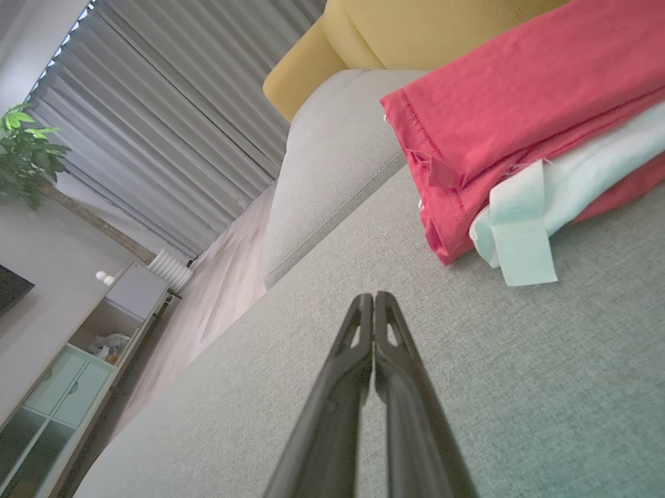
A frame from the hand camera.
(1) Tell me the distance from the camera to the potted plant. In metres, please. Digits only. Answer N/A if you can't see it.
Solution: 2.71
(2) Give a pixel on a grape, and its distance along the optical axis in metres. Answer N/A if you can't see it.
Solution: N/A
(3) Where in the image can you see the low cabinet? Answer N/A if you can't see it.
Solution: (66, 373)
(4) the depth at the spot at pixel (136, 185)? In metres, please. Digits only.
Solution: 3.73
